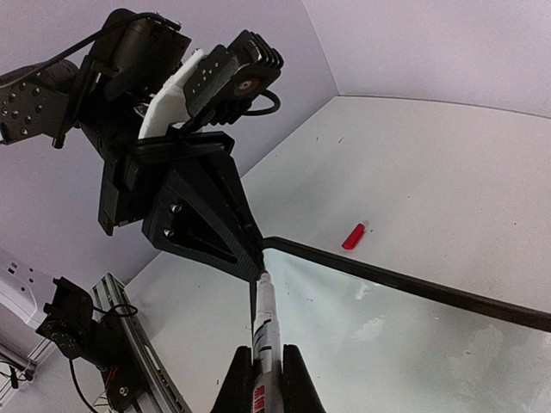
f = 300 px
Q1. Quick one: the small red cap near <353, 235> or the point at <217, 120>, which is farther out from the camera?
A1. The small red cap near <353, 235>

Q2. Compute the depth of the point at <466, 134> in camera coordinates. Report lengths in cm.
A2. About 43.3 cm

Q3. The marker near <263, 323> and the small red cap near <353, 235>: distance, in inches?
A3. About 12.2 in

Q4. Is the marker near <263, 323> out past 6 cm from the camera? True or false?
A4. True

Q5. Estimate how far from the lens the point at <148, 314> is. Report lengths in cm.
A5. About 45.3 cm

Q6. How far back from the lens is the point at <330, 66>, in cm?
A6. About 75.0 cm

